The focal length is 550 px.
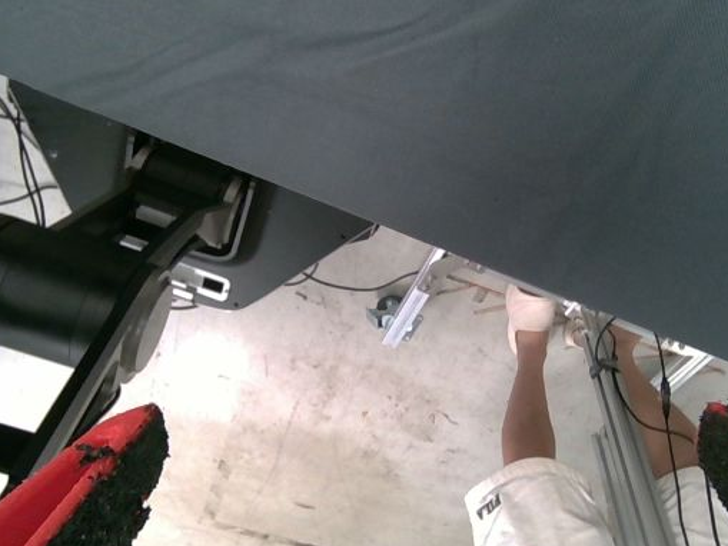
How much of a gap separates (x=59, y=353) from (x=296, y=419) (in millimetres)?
1189

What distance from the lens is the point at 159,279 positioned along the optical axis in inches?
21.75

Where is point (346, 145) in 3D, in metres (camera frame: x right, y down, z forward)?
(-0.007, -0.057, 0.247)

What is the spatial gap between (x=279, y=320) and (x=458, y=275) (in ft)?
1.573

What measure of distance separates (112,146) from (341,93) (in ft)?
2.551

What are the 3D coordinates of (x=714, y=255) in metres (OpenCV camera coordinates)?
(0.172, -0.009, 0.261)

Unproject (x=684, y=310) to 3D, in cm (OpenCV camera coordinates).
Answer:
(17.0, 2.0, 28.2)

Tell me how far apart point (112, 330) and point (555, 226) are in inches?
15.52

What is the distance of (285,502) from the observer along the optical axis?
1875 mm

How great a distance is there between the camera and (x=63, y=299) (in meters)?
0.510

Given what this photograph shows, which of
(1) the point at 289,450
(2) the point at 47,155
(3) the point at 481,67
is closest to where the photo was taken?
(3) the point at 481,67

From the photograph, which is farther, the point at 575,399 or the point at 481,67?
the point at 575,399

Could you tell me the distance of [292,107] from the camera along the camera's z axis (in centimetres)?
23.9

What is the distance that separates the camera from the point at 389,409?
162.3 centimetres

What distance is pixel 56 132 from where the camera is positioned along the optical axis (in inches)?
34.92

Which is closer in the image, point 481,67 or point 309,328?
point 481,67

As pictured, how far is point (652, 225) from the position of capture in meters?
0.255

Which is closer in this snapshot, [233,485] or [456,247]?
[456,247]

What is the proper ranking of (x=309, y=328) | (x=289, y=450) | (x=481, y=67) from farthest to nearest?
1. (x=289, y=450)
2. (x=309, y=328)
3. (x=481, y=67)

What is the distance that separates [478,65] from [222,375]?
145.4 centimetres

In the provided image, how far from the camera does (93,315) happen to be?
0.514 m

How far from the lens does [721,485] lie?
0.289 feet
